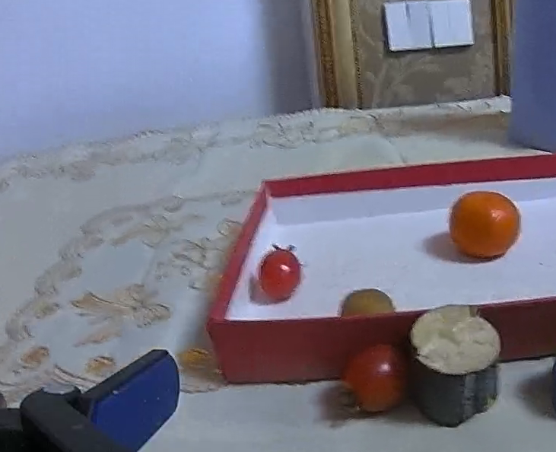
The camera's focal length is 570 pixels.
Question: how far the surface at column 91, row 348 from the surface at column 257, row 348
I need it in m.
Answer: 0.109 meters

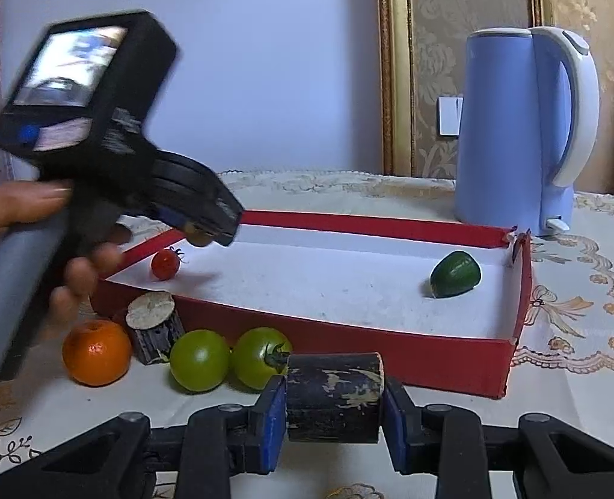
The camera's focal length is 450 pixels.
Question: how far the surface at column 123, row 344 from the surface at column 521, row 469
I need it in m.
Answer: 0.231 meters

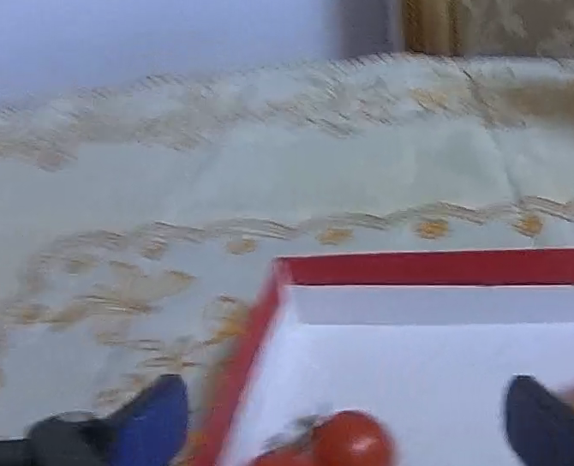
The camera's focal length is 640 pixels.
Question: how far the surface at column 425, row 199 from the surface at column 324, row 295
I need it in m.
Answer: 0.124 meters

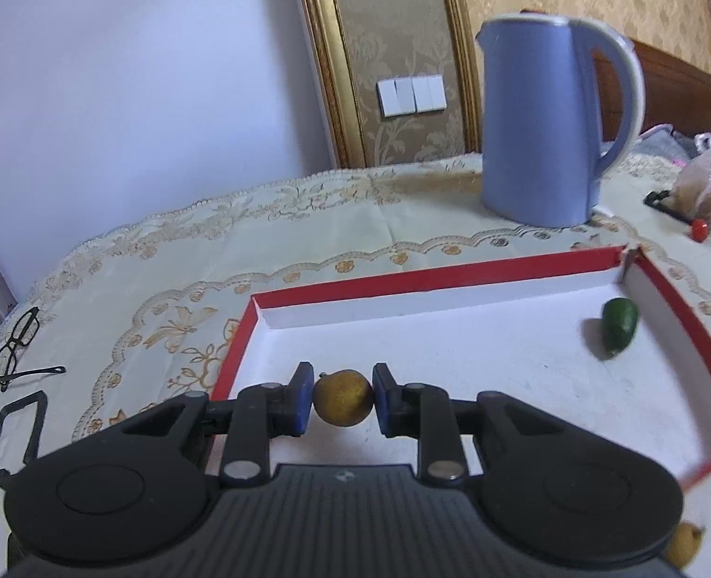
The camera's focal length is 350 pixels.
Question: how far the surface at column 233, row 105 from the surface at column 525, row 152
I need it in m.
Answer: 0.727 meters

